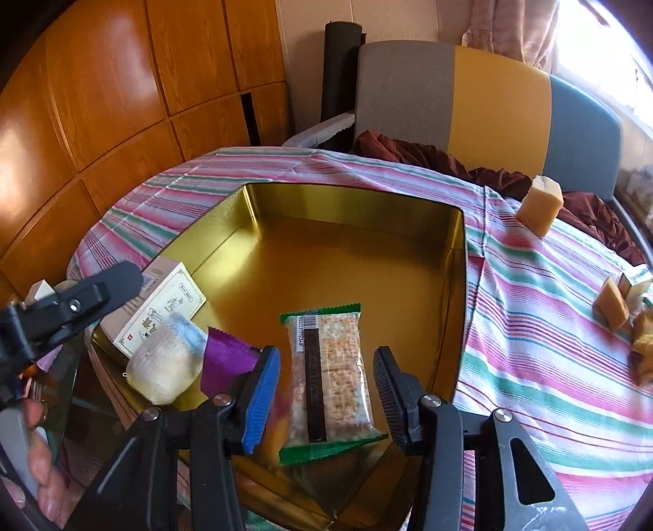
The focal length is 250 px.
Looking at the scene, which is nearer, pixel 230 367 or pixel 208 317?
pixel 230 367

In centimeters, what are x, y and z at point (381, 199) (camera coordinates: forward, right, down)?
(25.0, 6.0, -9.2)

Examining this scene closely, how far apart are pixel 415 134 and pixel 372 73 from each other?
0.31 metres

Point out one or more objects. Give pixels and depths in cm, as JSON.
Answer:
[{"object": "rolled sock", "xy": [167, 367], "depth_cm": 14.0}, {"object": "whole cracker pack", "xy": [330, 380], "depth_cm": 14.1}, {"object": "purple packet", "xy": [228, 359], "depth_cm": 13.4}]

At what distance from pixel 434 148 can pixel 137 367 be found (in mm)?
617

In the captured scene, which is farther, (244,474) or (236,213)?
(236,213)

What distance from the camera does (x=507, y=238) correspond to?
26.2 centimetres

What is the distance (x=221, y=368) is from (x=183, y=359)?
4.2 cm

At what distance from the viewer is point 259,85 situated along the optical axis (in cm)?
89.9

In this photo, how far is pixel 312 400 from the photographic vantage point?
0.13 metres

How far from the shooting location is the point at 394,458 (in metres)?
0.13

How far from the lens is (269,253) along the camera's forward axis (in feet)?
0.91

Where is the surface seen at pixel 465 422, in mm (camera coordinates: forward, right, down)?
(67, 48, 47)

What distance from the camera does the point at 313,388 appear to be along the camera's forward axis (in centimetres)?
13.8

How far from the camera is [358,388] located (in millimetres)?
137

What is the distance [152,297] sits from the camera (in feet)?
0.57

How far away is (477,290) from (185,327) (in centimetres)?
25.0

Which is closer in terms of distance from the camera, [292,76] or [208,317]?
[208,317]
